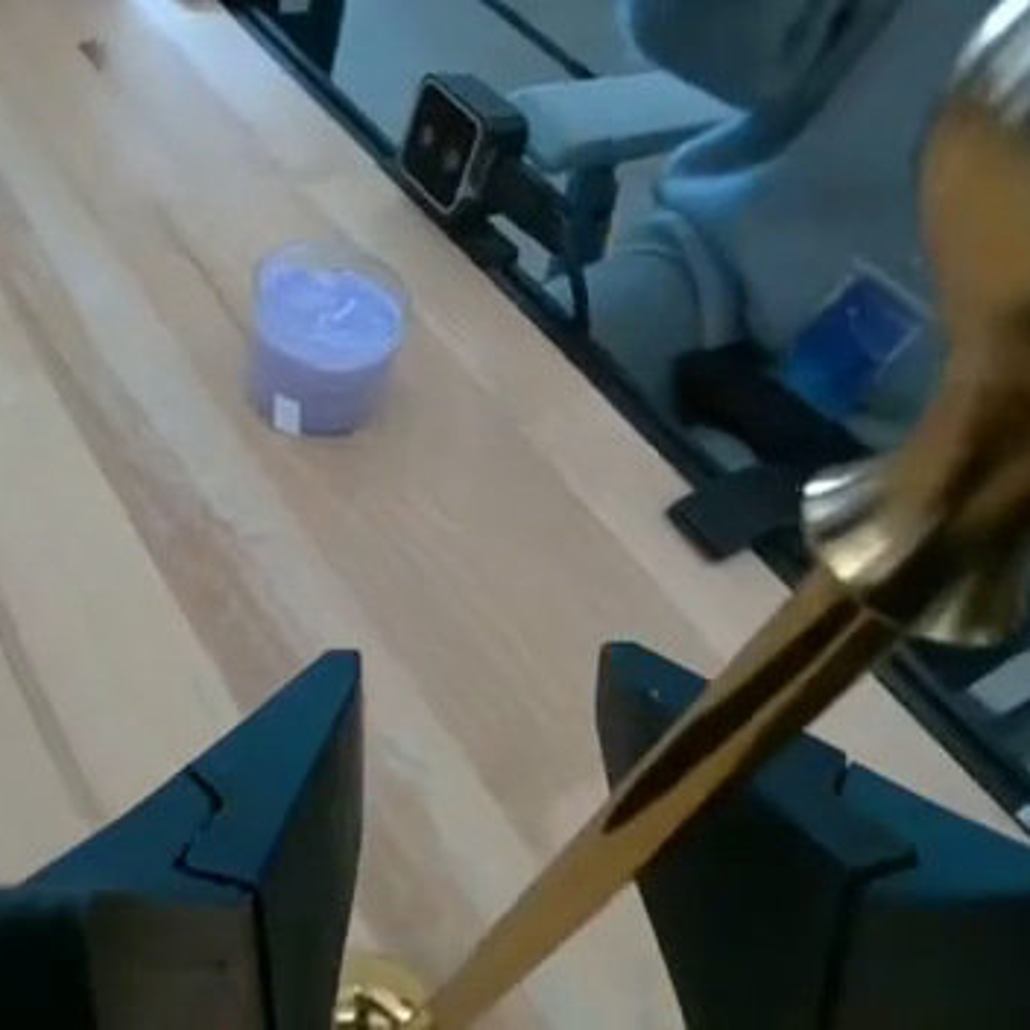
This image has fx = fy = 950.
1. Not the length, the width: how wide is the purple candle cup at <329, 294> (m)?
0.045
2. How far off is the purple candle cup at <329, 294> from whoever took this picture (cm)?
31.1
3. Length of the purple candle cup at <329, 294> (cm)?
6.5
